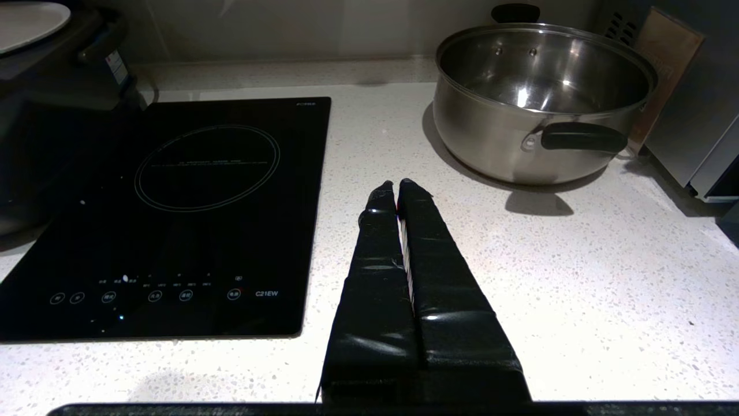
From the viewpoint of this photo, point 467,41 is 51.2 centimeters away.
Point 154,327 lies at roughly 33.0 centimeters from the camera.
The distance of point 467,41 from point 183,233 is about 44.0 centimeters.
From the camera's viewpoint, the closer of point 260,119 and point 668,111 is point 668,111.
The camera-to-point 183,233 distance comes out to 40.7 centimeters.
